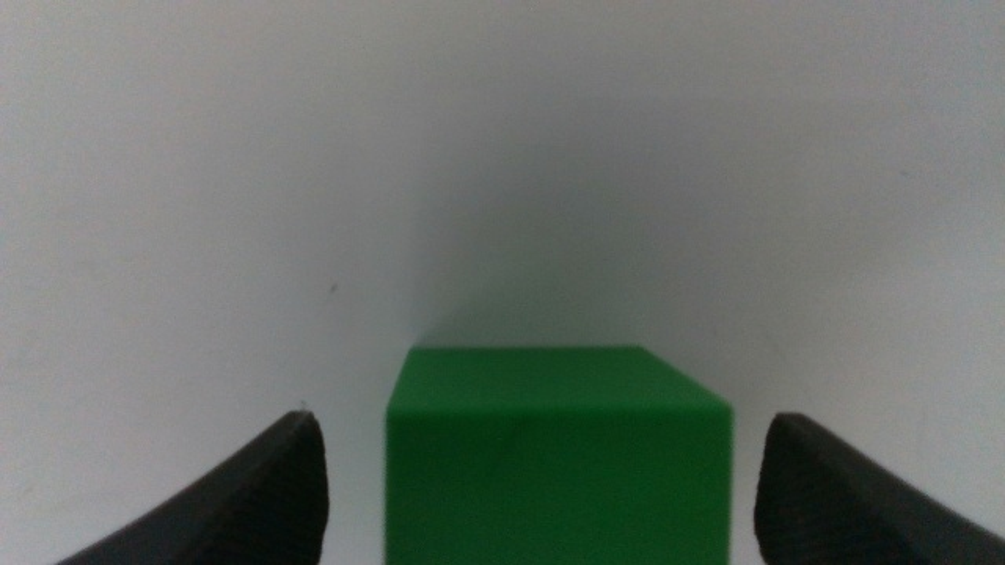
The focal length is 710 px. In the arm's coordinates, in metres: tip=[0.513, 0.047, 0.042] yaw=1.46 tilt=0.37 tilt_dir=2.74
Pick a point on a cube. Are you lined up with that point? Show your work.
Cube: pixel (559, 455)
Spot straight below the gripper: (536, 477)
Offset right in the image ≈ 0.004 m
Offset up in the image ≈ 0.003 m
Image right, in the arm's axes = (cos(yaw), sin(yaw)) = (cos(1.46), sin(1.46)) = (0.111, 0.994)
Image up, in the arm's axes = (-sin(yaw), cos(yaw)) = (-0.994, 0.111)
Move = offset right · image right + offset up · image up = 0.004 · (0.111, 0.994) + 0.003 · (-0.994, 0.111) = (-0.003, 0.004) m
Goal = tip + move = (0.513, 0.047) + (-0.003, 0.004) = (0.510, 0.051) m
Distance to move = √((-0.003)² + 0.004²) = 0.005 m
Lined up (within 0.02 m)? 0.005 < 0.02, so yes
